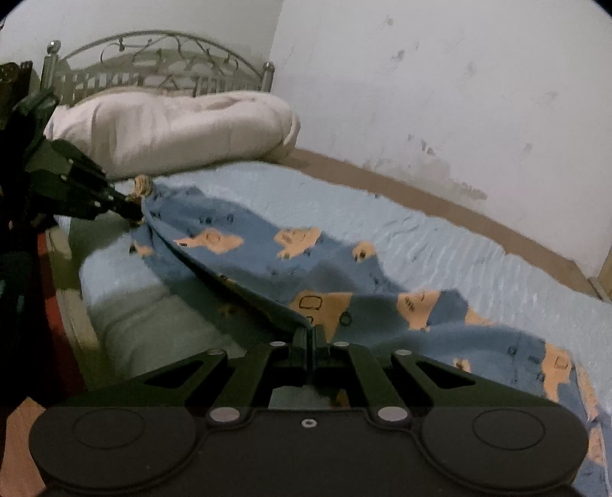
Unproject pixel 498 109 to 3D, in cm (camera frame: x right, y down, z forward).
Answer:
(87.1, -71.7, 96.6)

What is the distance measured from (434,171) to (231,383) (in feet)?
4.73

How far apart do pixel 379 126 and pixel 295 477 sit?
1.58m

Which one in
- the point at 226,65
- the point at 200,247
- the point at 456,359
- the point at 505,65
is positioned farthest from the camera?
the point at 226,65

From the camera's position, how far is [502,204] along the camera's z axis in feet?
3.62

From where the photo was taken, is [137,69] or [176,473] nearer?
[176,473]

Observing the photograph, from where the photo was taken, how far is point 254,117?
78.3 centimetres

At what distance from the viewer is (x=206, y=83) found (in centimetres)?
135.2

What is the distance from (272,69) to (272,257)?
74.08 inches

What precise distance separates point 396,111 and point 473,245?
1.11 meters

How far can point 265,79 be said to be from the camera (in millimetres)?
1635

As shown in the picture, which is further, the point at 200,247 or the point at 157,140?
the point at 157,140

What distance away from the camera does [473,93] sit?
101.1 cm

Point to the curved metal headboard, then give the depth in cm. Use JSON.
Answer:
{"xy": [153, 57], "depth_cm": 102.4}

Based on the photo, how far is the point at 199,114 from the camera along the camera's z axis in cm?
62.4

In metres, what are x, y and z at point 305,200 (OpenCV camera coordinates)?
(-0.011, -0.121, 0.538)

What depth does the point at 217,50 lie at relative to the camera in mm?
1281

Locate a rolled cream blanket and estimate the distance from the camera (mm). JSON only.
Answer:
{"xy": [171, 125], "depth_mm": 535}

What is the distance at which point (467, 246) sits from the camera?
0.46 m
